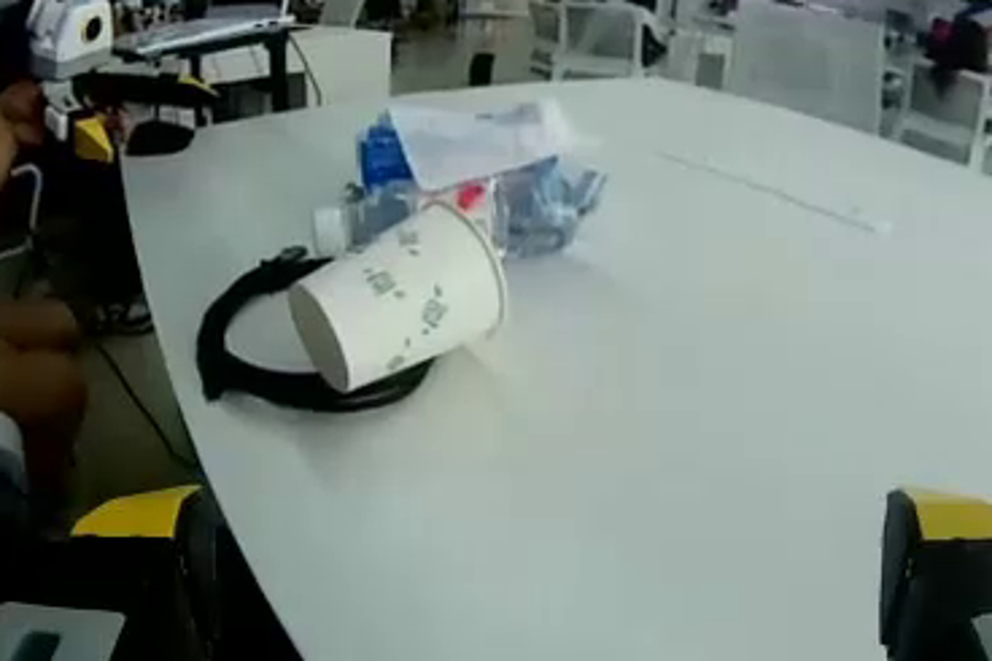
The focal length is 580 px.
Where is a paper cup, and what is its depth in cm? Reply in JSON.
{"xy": [421, 290], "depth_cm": 24.6}
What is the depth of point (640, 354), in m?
0.311
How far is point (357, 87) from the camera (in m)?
2.219
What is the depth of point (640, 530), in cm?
20.2
